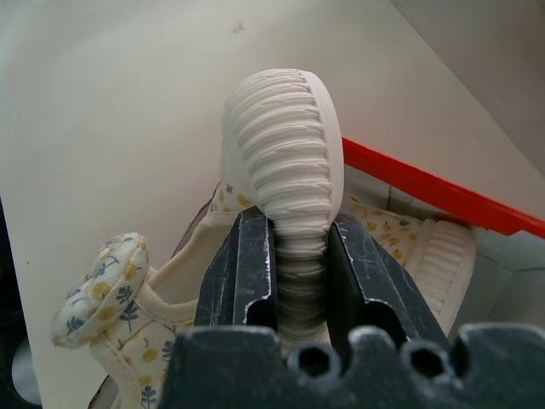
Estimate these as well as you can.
Depth reading at the surface at [287, 182] (millimeters)? Return JSON.
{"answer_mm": 79}
Which has the larger distance to the camera, the surface at [207, 307] or the surface at [256, 91]? Return JSON.
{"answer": "surface at [256, 91]"}
Which of these is closer to the viewer: the surface at [232, 102] or the surface at [372, 376]? Return JSON.
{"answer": "surface at [372, 376]"}
is the surface at [291, 101] more distant from the lens than the surface at [264, 348]
Return JSON.
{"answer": true}
In three-dimensional space, how far apart are the surface at [264, 348] and the surface at [291, 101] (millimeters)? Return JSON.
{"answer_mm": 59}
Tell me the distance between the surface at [256, 91] and the surface at [207, 307]. (Unit: millimeters) Return JSON.
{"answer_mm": 57}
The surface at [287, 182] is how far from the surface at [232, 102] (millimeters)? Return JSON.
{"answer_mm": 31}
